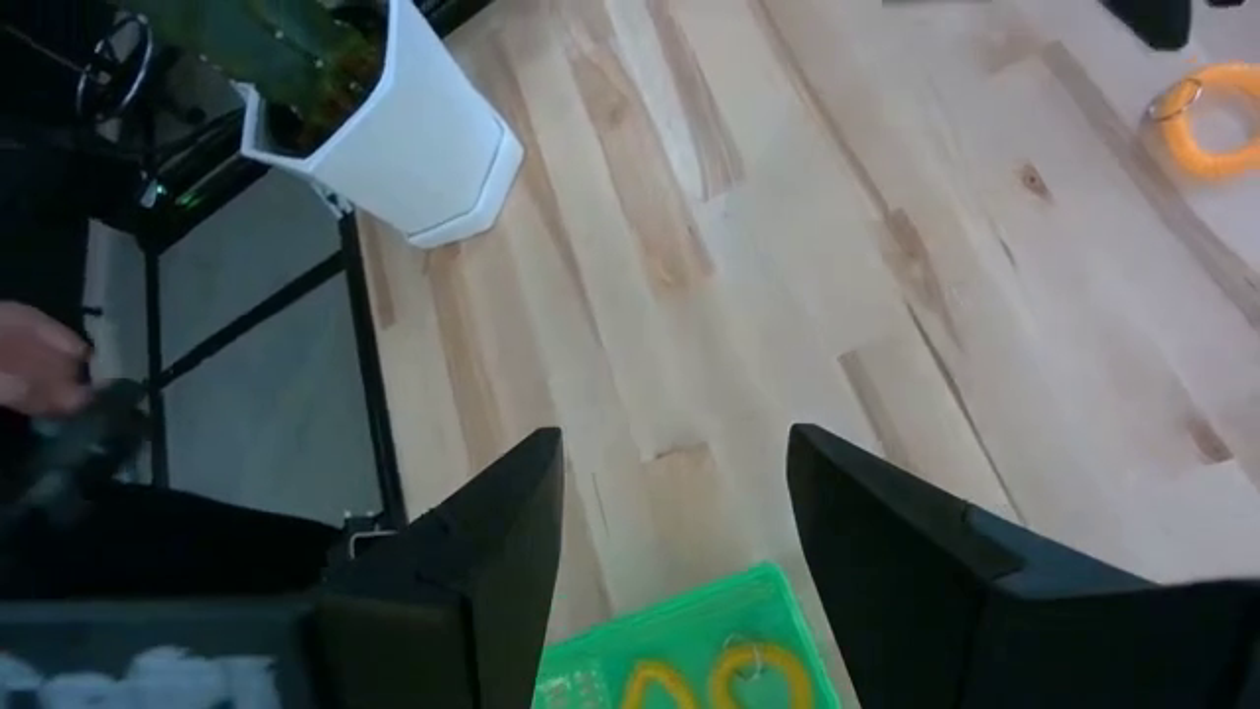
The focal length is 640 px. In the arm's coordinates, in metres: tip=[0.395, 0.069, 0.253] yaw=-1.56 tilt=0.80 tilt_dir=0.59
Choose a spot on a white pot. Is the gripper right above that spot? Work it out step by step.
White pot: pixel (422, 156)
Going straight down, the gripper lands at: (893, 512)
Gap right in the picture ≈ -0.251 m
Gap up in the picture ≈ 0.225 m
Picture right, in the arm's axes = (cos(yaw), sin(yaw)) = (cos(-1.56), sin(-1.56)) = (0.011, -1.000)
Picture up, in the arm's axes = (-sin(yaw), cos(yaw)) = (1.000, 0.011)
Move = gap right × picture right + gap up × picture up = -0.251 × (0.011, -1.000) + 0.225 × (1.000, 0.011) = (0.222, 0.253) m
New position = tip + move = (0.395, 0.069) + (0.222, 0.253) = (0.617, 0.322) m
Distance to move = √(0.222² + 0.253²) = 0.337 m
Lined up (within 0.02 m)? 0.337 ≥ 0.02, so no
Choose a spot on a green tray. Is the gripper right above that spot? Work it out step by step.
Green tray: pixel (741, 609)
Going straight down, the gripper lands at: (893, 512)
Gap right in the picture ≈ -0.081 m
Gap up in the picture ≈ -0.049 m
Picture right, in the arm's axes = (cos(yaw), sin(yaw)) = (cos(-1.56), sin(-1.56)) = (0.011, -1.000)
Picture up, in the arm's axes = (-sin(yaw), cos(yaw)) = (1.000, 0.011)
Move = gap right × picture right + gap up × picture up = -0.081 × (0.011, -1.000) + (-0.049) × (1.000, 0.011) = (-0.050, 0.080) m
New position = tip + move = (0.395, 0.069) + (-0.050, 0.080) = (0.345, 0.149) m
Distance to move = √((-0.050)² + 0.080²) = 0.094 m
Lined up (within 0.02 m)? 0.094 ≥ 0.02, so no
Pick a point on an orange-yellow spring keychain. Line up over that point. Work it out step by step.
Orange-yellow spring keychain: pixel (1213, 166)
Going straight down, the gripper lands at: (893, 512)
Gap right in the picture ≈ 0.156 m
Gap up in the picture ≈ 0.154 m
Picture right, in the arm's axes = (cos(yaw), sin(yaw)) = (cos(-1.56), sin(-1.56)) = (0.011, -1.000)
Picture up, in the arm's axes = (-sin(yaw), cos(yaw)) = (1.000, 0.011)
Move = gap right × picture right + gap up × picture up = 0.156 × (0.011, -1.000) + 0.154 × (1.000, 0.011) = (0.156, -0.154) m
New position = tip + move = (0.395, 0.069) + (0.156, -0.154) = (0.551, -0.085) m
Distance to move = √(0.156² + (-0.154)²) = 0.219 m
Lined up already (within 0.02 m)? 0.219 ≥ 0.02, so no
